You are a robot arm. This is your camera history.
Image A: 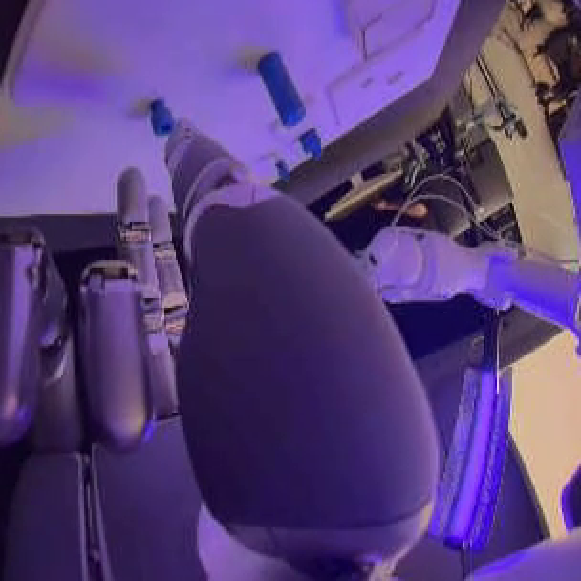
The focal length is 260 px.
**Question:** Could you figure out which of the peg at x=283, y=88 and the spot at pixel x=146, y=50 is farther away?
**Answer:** the peg at x=283, y=88

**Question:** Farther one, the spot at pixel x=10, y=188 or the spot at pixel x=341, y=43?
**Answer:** the spot at pixel x=341, y=43

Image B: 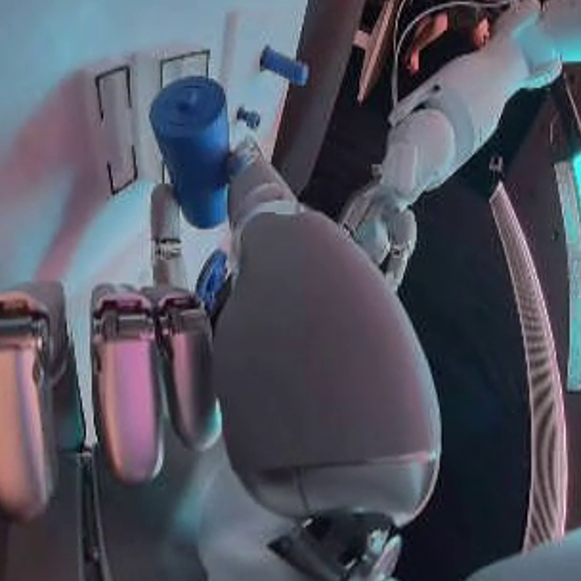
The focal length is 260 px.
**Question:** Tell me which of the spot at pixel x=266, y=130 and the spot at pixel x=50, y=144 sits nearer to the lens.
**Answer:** the spot at pixel x=50, y=144

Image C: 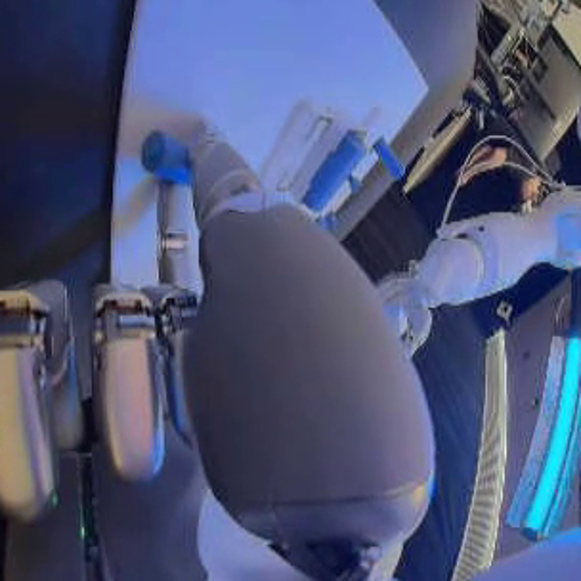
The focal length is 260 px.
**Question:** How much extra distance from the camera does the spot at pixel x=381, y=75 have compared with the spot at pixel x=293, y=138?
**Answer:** about 2.7 centimetres

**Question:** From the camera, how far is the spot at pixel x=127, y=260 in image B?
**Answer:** about 16.1 centimetres

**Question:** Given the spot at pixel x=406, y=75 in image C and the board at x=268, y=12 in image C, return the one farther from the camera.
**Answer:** the spot at pixel x=406, y=75 in image C

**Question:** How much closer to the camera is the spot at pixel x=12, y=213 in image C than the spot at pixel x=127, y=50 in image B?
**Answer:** 3.1 centimetres

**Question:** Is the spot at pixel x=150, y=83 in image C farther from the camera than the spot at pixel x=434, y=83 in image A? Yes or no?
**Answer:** no

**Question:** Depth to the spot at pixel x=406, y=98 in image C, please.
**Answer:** about 26.7 centimetres

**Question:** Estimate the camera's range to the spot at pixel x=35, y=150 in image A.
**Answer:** about 8.2 centimetres

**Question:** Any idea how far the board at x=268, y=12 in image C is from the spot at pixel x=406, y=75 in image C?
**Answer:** about 20.6 centimetres

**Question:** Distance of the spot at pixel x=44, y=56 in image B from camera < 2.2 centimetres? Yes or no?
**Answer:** no

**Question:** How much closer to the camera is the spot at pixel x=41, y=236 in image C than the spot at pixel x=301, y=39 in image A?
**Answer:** 6.9 centimetres

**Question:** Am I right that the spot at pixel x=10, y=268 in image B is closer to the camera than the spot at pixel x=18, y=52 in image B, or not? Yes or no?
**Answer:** no

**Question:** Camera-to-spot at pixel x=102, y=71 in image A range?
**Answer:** about 7.7 centimetres

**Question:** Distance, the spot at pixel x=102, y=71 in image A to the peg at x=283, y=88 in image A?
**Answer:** about 9.9 centimetres

